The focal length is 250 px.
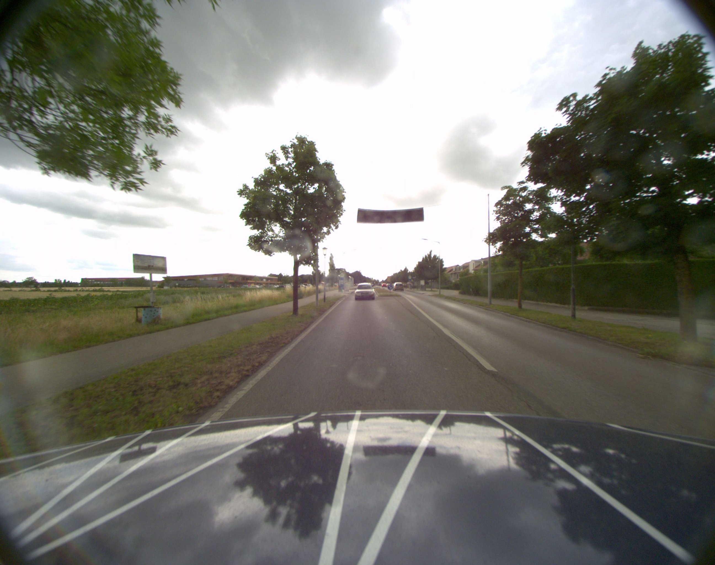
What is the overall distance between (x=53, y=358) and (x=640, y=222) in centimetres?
1359

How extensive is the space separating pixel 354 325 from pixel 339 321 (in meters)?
1.52

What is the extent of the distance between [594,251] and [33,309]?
32.9 metres

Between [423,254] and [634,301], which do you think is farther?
[423,254]

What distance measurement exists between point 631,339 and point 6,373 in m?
14.3

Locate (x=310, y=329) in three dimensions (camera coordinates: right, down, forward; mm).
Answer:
(-1743, 1600, 9026)

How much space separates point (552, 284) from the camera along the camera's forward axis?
553 inches

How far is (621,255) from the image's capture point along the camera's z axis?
6.10 m

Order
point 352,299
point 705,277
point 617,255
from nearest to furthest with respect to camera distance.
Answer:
point 617,255, point 705,277, point 352,299

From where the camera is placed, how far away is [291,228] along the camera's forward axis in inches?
383

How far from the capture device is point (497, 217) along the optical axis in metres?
12.0

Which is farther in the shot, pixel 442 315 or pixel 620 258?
pixel 442 315

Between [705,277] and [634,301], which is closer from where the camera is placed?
[705,277]

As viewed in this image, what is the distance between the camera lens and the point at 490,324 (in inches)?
393

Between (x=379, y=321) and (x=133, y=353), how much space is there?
7.71m

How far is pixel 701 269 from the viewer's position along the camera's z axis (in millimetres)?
9587

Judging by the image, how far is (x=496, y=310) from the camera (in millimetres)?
13088

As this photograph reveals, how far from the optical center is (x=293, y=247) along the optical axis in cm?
1114

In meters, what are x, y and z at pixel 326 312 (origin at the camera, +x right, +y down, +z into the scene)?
(-1.78, 1.51, 13.85)

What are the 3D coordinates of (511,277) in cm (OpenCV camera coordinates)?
(1093, -59, 1801)

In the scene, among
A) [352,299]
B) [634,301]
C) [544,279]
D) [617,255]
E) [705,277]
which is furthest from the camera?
[352,299]

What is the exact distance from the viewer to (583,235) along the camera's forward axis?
6709 mm

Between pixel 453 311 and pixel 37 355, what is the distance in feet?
49.6
